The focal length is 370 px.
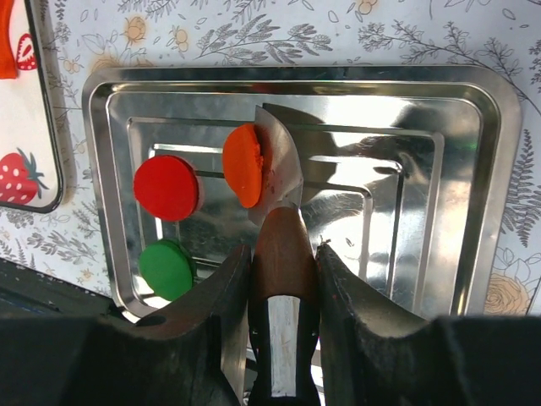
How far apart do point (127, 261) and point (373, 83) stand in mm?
298

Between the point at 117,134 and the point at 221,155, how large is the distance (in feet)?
0.401

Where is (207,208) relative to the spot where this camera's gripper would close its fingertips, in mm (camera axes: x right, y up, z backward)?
(-61, 15, -181)

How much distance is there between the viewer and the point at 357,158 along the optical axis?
0.265 m

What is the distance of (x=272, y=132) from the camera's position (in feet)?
0.820

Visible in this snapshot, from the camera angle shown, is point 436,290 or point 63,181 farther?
point 63,181

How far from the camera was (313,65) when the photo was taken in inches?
10.20

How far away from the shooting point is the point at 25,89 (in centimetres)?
36.9

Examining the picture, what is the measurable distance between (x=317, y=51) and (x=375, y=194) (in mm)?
110

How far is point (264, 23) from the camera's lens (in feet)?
0.867

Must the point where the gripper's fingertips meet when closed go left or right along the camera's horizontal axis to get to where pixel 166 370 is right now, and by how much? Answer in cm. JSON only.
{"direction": "left", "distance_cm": 2.0}

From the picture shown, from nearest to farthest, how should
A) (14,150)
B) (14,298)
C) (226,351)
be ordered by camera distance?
1. (226,351)
2. (14,150)
3. (14,298)

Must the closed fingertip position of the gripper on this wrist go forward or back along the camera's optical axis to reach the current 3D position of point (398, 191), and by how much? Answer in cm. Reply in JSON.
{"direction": "forward", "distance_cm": 11.2}

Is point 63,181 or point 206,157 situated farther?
point 63,181

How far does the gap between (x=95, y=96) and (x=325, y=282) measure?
0.309 metres

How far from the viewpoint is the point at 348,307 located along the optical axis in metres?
0.082

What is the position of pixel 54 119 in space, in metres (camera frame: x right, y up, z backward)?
(-0.211, 0.081, -0.365)

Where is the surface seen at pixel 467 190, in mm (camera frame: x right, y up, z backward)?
(134, 8, -242)

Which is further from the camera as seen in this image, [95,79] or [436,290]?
[95,79]

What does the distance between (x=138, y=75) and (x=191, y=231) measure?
14.2 centimetres

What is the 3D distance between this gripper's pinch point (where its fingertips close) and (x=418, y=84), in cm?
15.7

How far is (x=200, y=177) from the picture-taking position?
32.3cm

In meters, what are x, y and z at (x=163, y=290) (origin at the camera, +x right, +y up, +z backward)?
(-0.108, -0.089, -0.374)

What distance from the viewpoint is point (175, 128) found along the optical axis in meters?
0.318

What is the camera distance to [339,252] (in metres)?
0.293

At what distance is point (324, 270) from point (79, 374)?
8.7cm

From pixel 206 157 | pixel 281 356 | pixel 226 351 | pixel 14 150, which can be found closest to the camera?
pixel 226 351
